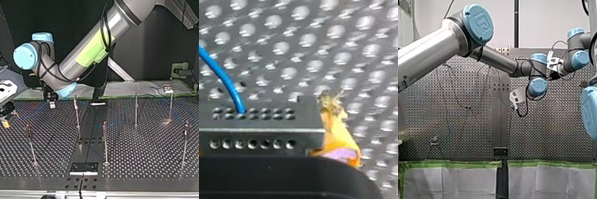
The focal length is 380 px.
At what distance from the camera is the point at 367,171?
0.317m

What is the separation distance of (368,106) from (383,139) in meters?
0.030

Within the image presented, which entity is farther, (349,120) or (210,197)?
(349,120)

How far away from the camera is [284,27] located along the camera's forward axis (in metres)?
0.275

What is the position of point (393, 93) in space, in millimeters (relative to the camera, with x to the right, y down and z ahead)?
(69, -4, 290)

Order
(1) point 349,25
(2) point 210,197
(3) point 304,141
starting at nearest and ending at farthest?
1. (2) point 210,197
2. (3) point 304,141
3. (1) point 349,25

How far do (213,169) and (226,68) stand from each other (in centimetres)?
21.3

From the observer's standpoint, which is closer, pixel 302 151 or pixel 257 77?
pixel 302 151

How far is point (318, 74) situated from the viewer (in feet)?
0.947

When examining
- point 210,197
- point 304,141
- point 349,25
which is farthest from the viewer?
point 349,25

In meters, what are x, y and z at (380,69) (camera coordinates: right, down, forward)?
(0.059, -0.021, 0.284)

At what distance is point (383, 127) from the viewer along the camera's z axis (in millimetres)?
301

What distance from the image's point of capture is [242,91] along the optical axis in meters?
0.297

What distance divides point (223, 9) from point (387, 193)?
0.649 feet

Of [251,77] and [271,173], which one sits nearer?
[271,173]

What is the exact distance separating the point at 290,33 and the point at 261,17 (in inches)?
0.95

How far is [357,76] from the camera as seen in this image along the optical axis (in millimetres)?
287

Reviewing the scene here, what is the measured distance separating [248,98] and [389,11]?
12.1cm

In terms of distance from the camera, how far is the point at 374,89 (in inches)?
11.42

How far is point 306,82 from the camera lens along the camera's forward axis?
29.4cm

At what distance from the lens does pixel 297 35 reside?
277mm

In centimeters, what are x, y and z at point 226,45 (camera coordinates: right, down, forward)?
(-5.5, -4.1, 28.3)

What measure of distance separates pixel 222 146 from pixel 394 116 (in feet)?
0.682
